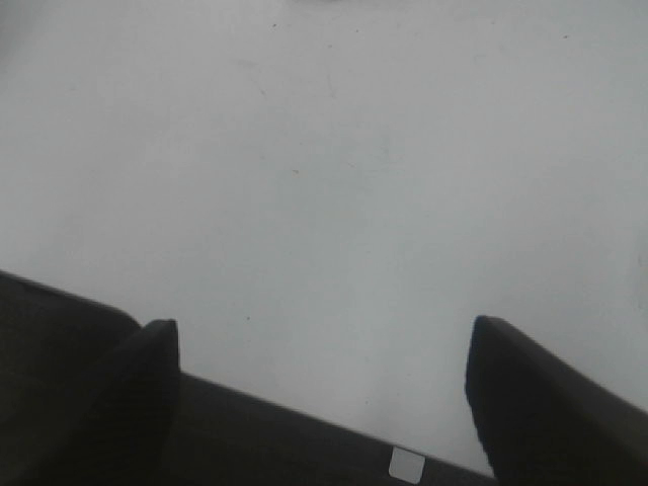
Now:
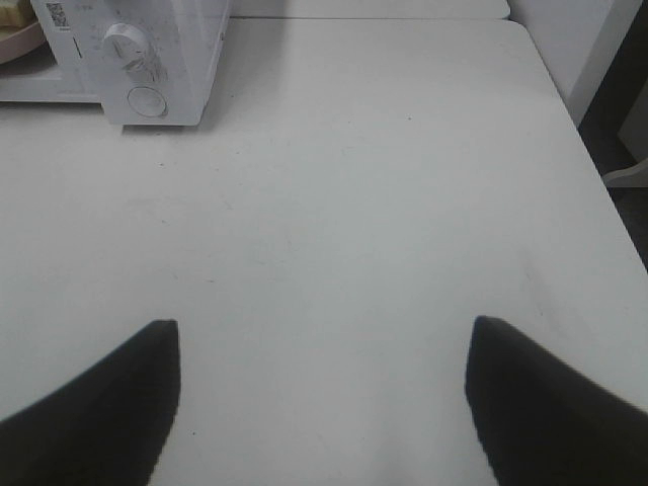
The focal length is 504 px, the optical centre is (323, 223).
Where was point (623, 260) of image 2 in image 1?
out of view
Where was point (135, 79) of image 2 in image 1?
out of view
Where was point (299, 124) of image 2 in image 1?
[434, 11]
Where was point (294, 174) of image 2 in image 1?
[412, 71]
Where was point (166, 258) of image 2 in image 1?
[259, 133]
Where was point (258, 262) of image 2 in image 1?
[350, 162]
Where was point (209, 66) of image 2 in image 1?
out of view
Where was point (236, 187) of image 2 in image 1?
[346, 72]
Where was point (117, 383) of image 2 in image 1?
on the gripper
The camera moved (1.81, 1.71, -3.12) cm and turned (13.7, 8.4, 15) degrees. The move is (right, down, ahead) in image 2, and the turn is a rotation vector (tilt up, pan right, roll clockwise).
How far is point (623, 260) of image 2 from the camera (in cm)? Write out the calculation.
In image 1: out of view, so can't triangulate
Depth ~ 43.6 cm
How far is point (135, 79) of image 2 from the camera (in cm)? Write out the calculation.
In image 1: out of view, so can't triangulate
Depth ~ 47.6 cm
